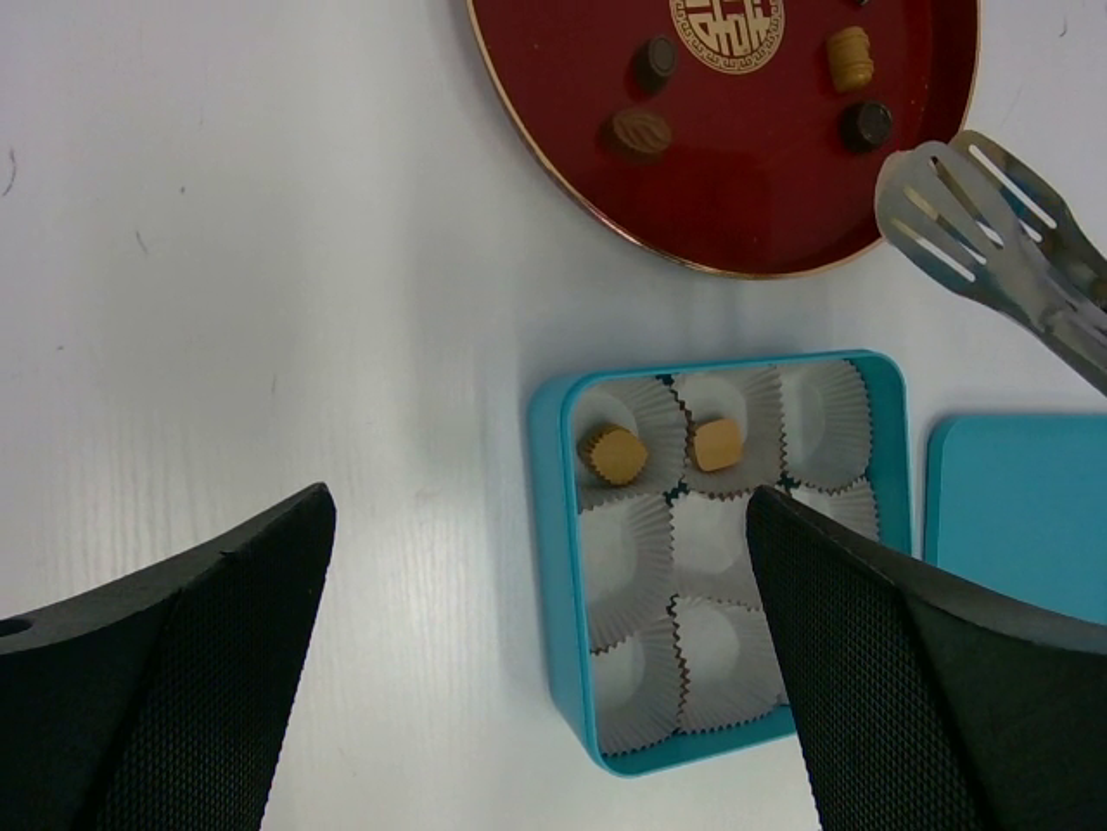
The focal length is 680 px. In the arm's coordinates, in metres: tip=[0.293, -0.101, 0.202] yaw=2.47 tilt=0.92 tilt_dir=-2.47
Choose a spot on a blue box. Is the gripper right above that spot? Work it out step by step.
Blue box: at (556, 399)
Going straight down, the gripper lands at: (433, 461)
Offset right in the picture ≈ 0.048 m
Offset up in the picture ≈ 0.029 m
Picture right, in the arm's axes = (cos(yaw), sin(yaw)) = (cos(2.47), sin(2.47)) = (-0.783, 0.622)
Picture up, in the arm's axes = (-sin(yaw), cos(yaw)) = (-0.622, -0.783)
Move = offset right · picture right + offset up · picture up = 0.048 · (-0.783, 0.622) + 0.029 · (-0.622, -0.783) = (-0.056, 0.007) m
Goal = tip + move = (0.293, -0.101) + (-0.056, 0.007) = (0.237, -0.094) m
Length of the move = √((-0.056)² + 0.007²) = 0.056 m
Lined up (within 0.02 m)? 0.056 ≥ 0.02, so no
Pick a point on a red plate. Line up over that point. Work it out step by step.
Red plate: at (758, 191)
Going straight down, the gripper lands at: (433, 461)
Offset right in the picture ≈ 0.173 m
Offset up in the picture ≈ 0.145 m
Picture right, in the arm's axes = (cos(yaw), sin(yaw)) = (cos(2.47), sin(2.47)) = (-0.783, 0.622)
Picture up, in the arm's axes = (-sin(yaw), cos(yaw)) = (-0.622, -0.783)
Move = offset right · picture right + offset up · picture up = 0.173 · (-0.783, 0.622) + 0.145 · (-0.622, -0.783) = (-0.226, -0.006) m
Goal = tip + move = (0.293, -0.101) + (-0.226, -0.006) = (0.067, -0.107) m
Length of the move = √((-0.226)² + (-0.006)²) = 0.226 m
Already lined up (within 0.02 m)? 0.226 ≥ 0.02, so no
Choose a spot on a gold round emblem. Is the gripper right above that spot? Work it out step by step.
Gold round emblem: at (735, 35)
Going straight down, the gripper lands at: (433, 461)
Offset right in the picture ≈ 0.158 m
Offset up in the picture ≈ 0.228 m
Picture right, in the arm's axes = (cos(yaw), sin(yaw)) = (cos(2.47), sin(2.47)) = (-0.783, 0.622)
Picture up, in the arm's axes = (-sin(yaw), cos(yaw)) = (-0.622, -0.783)
Move = offset right · picture right + offset up · picture up = 0.158 · (-0.783, 0.622) + 0.228 · (-0.622, -0.783) = (-0.266, -0.080) m
Goal = tip + move = (0.293, -0.101) + (-0.266, -0.080) = (0.027, -0.181) m
Length of the move = √((-0.266)² + (-0.080)²) = 0.278 m
Lined up (within 0.02 m)? 0.278 ≥ 0.02, so no
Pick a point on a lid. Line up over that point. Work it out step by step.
Lid: at (1016, 483)
Going straight down, the gripper lands at: (433, 461)
Offset right in the picture ≈ 0.372 m
Offset up in the picture ≈ -0.020 m
Picture right, in the arm's axes = (cos(yaw), sin(yaw)) = (cos(2.47), sin(2.47)) = (-0.783, 0.622)
Picture up, in the arm's axes = (-sin(yaw), cos(yaw)) = (-0.622, -0.783)
Move = offset right · picture right + offset up · picture up = 0.372 · (-0.783, 0.622) + (-0.020) · (-0.622, -0.783) = (-0.279, 0.247) m
Goal = tip + move = (0.293, -0.101) + (-0.279, 0.247) = (0.014, 0.146) m
Length of the move = √((-0.279)² + 0.247²) = 0.373 m
Already lined up (within 0.02 m)? 0.373 ≥ 0.02, so no
